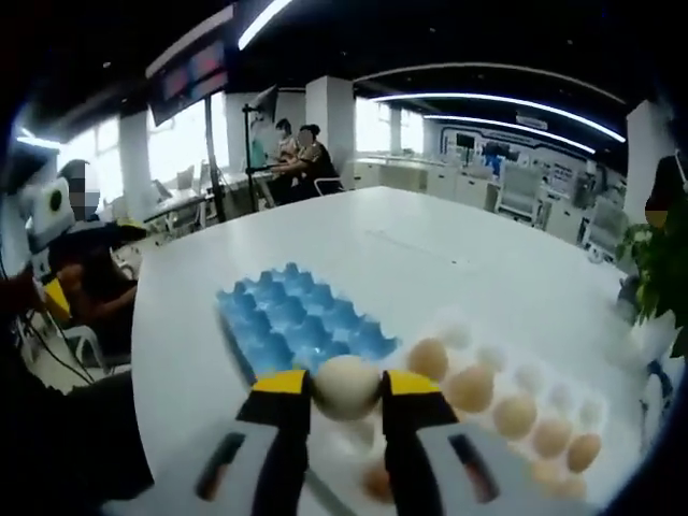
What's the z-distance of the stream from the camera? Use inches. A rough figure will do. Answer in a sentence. No stream in view, so I can't say.
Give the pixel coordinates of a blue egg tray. (291, 325)
